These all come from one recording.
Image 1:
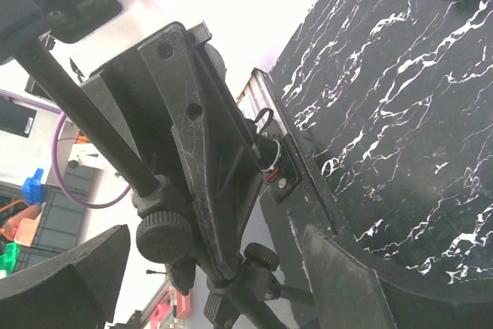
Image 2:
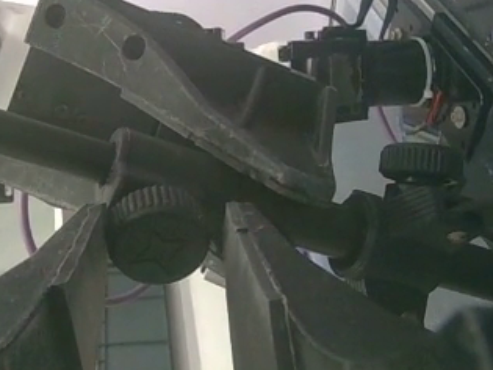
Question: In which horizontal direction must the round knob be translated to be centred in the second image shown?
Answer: right

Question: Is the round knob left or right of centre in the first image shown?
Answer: left

